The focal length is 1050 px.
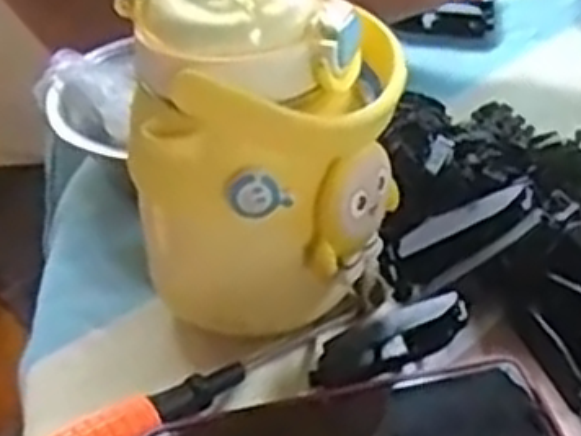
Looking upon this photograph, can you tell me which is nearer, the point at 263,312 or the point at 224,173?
the point at 224,173

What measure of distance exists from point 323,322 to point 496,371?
0.086 metres

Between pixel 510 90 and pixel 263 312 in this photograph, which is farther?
pixel 510 90

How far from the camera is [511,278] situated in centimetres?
47.9

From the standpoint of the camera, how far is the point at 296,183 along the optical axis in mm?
421

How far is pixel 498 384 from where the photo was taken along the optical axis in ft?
1.415

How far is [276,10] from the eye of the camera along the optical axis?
0.411 m

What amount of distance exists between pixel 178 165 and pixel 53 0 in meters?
0.400

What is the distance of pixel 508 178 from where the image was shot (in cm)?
51.1

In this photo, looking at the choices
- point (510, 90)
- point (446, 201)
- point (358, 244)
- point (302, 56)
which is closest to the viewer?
point (302, 56)

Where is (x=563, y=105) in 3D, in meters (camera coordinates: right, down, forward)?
(0.167, -0.068, 0.629)

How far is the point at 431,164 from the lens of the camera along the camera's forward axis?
20.54 inches

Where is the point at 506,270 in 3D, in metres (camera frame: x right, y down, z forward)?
(0.099, 0.024, 0.478)

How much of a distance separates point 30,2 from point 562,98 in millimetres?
395

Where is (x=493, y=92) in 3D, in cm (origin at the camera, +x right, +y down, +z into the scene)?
(12.6, -7.8, 64.2)

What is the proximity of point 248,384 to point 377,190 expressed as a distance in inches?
3.98

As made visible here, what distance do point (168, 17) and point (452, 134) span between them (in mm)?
194

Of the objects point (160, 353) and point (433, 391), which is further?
point (160, 353)

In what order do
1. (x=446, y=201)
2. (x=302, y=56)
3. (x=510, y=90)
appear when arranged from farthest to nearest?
(x=510, y=90) → (x=446, y=201) → (x=302, y=56)

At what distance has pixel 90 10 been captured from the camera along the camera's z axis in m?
0.785

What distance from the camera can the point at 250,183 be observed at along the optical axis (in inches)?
16.10

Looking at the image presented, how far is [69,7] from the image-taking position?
0.783 m

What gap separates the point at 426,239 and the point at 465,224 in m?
0.021
